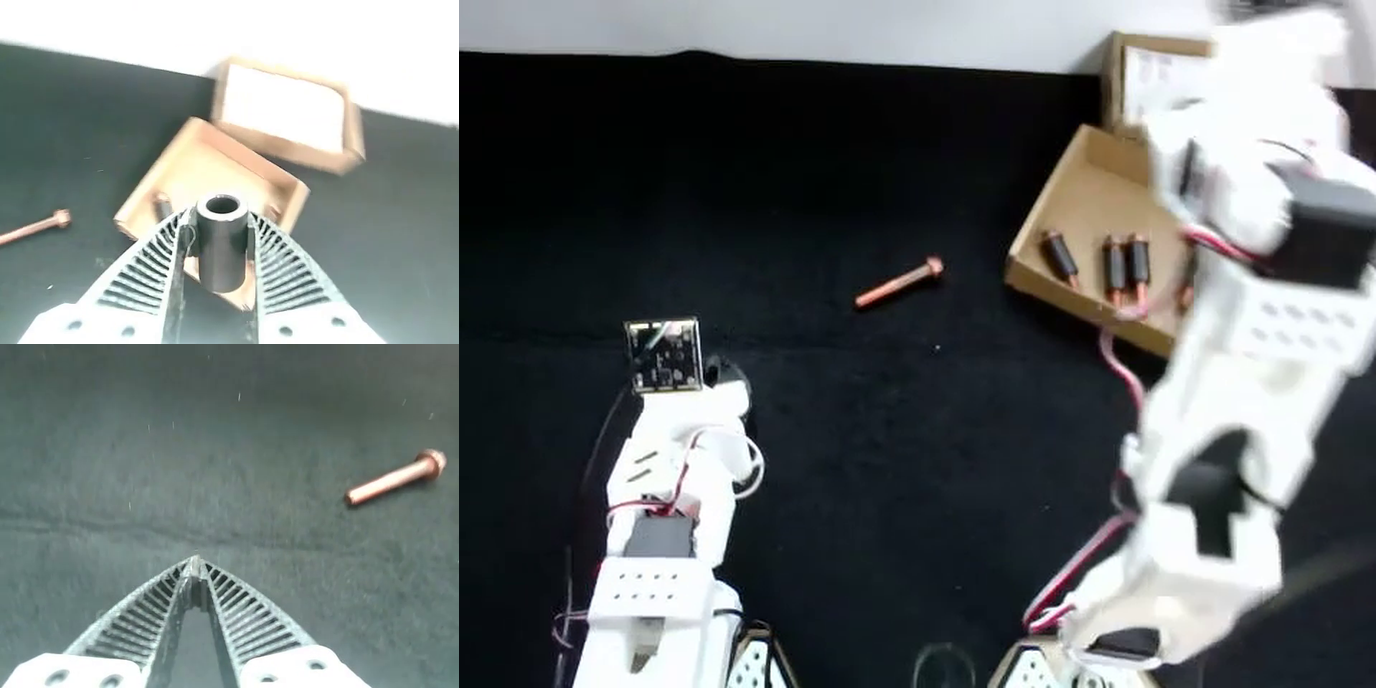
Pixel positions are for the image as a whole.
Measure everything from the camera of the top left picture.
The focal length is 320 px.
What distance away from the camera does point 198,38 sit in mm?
409

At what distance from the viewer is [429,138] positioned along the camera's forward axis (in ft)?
1.71

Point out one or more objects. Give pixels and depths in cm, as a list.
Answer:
- bolt (36, 228): 33.7 cm
- dark hollow sleeve (221, 245): 12.2 cm
- box (201, 161): 41.2 cm

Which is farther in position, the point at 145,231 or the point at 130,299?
the point at 145,231

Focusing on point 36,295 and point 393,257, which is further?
point 393,257

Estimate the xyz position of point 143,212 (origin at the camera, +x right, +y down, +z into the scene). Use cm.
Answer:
(-9.4, 5.1, 36.7)

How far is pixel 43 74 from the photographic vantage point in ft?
1.41

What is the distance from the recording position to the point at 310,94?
45.1cm

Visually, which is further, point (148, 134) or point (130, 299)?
point (148, 134)

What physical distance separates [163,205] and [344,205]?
0.24 meters

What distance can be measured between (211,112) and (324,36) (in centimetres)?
17.3

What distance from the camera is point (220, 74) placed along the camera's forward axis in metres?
0.47

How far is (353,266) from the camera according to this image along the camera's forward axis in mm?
400

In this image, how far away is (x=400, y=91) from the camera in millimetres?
476

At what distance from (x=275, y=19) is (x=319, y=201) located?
0.23 metres

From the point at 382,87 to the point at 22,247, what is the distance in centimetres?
49.7

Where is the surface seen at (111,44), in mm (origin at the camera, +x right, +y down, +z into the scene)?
(-150, -160, 427)

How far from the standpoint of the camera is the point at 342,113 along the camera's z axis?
44.5 cm
